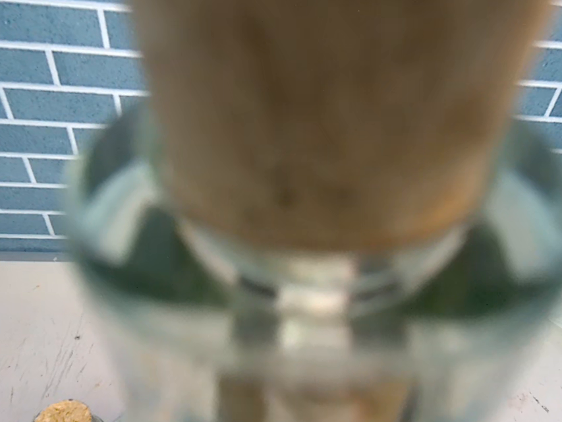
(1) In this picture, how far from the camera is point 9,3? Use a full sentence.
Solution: The estimated depth of point 9,3 from the camera is 47.0 cm.
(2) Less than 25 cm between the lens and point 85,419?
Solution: yes
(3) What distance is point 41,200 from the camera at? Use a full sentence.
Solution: The distance between the lens and point 41,200 is 60.7 cm.
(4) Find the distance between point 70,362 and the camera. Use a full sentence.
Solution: The depth of point 70,362 is 49.9 cm.
